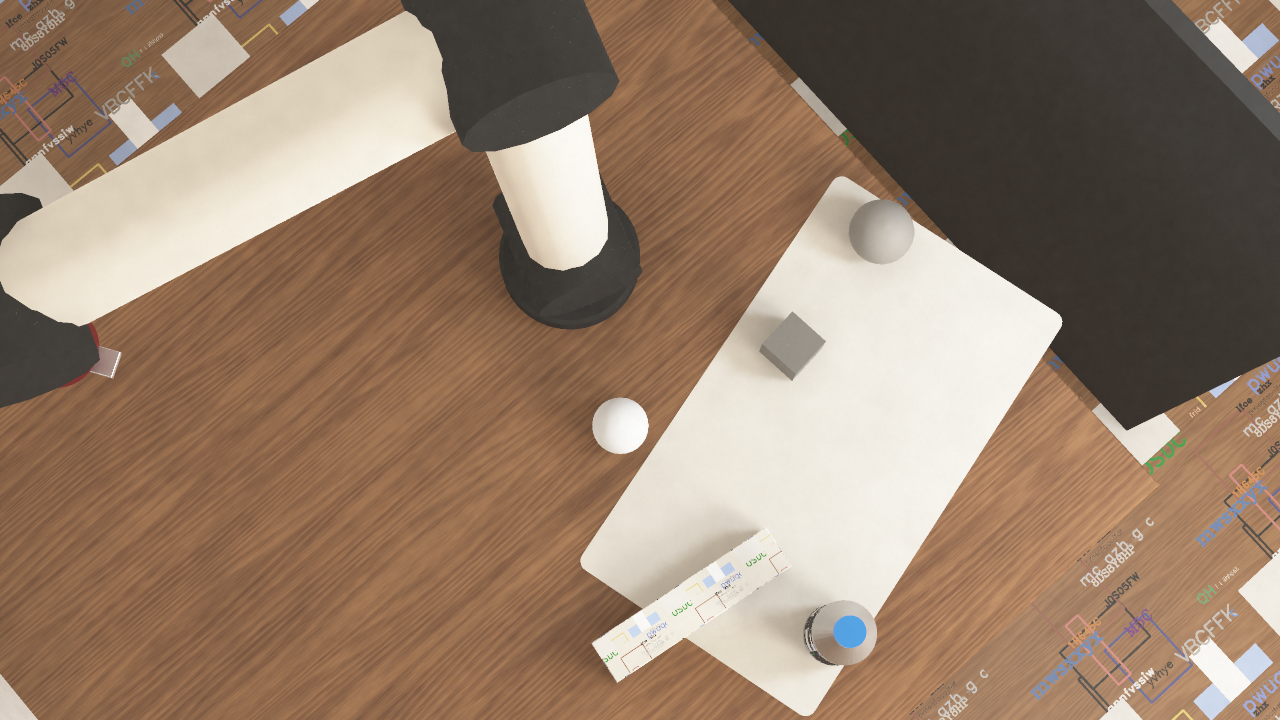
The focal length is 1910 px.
camera depth of the box seen at x=691, y=604: 1.89 meters
the bottle seen at x=840, y=633 depth: 1.78 meters
depth at the ball seen at x=881, y=231: 1.92 meters
depth of the point at x=906, y=276: 1.98 meters
camera-to-point at x=532, y=261 distance: 1.84 meters
